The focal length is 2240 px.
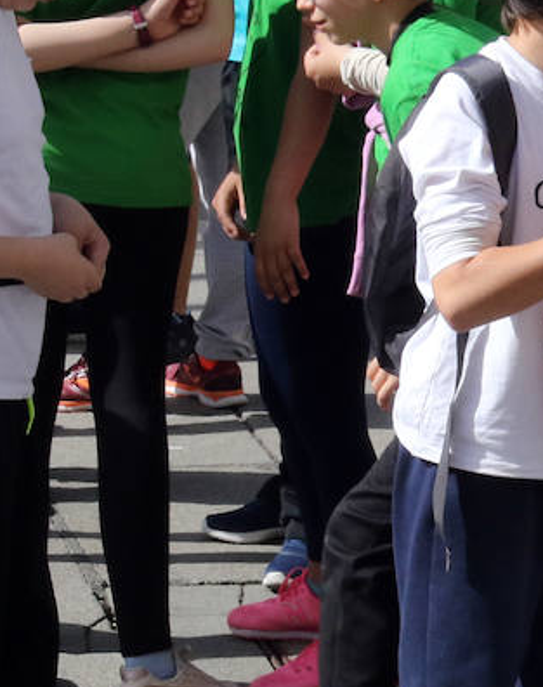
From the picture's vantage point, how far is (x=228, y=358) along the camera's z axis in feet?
21.1

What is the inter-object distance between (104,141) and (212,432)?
221 centimetres

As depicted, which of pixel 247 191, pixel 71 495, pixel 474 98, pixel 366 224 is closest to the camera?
pixel 474 98

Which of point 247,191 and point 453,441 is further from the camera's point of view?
point 247,191

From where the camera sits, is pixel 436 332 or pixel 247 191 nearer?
pixel 436 332

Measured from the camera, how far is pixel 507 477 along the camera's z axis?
9.60ft

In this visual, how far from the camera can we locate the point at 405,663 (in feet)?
10.1

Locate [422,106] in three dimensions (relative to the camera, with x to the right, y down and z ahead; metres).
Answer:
(0.20, -0.31, 2.94)

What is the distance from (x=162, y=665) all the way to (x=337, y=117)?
1.09 metres

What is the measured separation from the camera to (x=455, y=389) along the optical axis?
9.67 feet

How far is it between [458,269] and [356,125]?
1551mm

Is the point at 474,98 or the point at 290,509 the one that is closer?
the point at 474,98

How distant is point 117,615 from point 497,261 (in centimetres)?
160

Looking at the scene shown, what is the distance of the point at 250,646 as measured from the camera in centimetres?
464

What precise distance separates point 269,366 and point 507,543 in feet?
4.87

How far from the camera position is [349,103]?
4088mm

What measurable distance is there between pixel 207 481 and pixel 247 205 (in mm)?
1451

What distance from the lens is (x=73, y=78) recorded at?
408 centimetres

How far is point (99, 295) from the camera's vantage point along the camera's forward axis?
399 cm

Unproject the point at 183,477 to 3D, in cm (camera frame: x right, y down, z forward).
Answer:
(-23, 34, 575)

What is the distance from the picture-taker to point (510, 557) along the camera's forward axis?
2936 mm

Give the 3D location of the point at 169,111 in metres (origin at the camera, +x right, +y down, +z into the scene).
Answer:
(-0.19, -0.43, 4.14)

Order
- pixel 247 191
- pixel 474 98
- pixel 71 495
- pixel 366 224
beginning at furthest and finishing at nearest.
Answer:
pixel 71 495 → pixel 247 191 → pixel 366 224 → pixel 474 98
